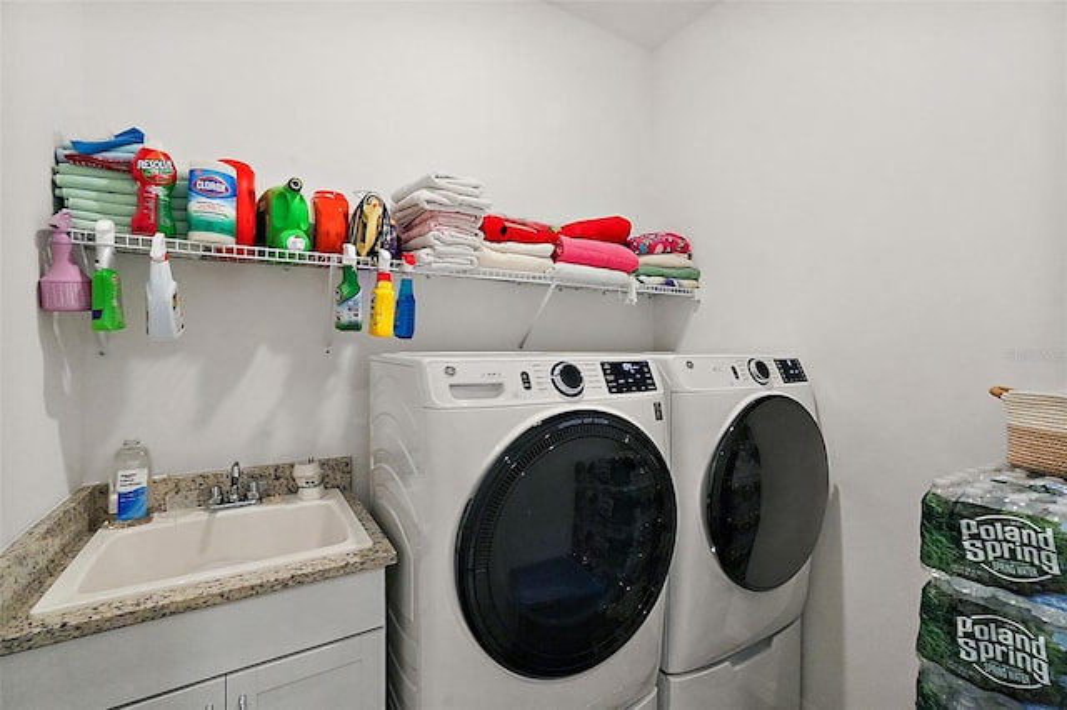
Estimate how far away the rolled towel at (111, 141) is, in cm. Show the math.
Endpoints: (70, 148), (144, 133)
True size ≈ 19.7 cm
Size in pixels = √((144 - 70)² + (148 - 133)²) = 76 px
Focal length ≈ 490 px
Depth = focal length × true size / size in pixels = 490 × 19.7 / 76 = 127.0 cm
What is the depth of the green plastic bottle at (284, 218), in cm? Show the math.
Endpoints: (288, 179), (288, 248)
True size ≈ 20.1 cm
Size in pixels = 248 - 179 = 69 px
Depth = focal length × true size / size in pixels = 490 × 20.1 / 69 = 142.7 cm
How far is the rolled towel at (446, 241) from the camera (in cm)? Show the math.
Endpoints: (402, 244), (481, 244)
True size ≈ 26.0 cm
Size in pixels = 481 - 402 = 79 px
Depth = focal length × true size / size in pixels = 490 × 26.0 / 79 = 161.3 cm
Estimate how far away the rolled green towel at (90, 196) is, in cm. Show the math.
Endpoints: (54, 192), (136, 200)
True size ≈ 21.3 cm
Size in pixels = √((136 - 54)² + (200 - 192)²) = 82 px
Depth = focal length × true size / size in pixels = 490 × 21.3 / 82 = 127.3 cm
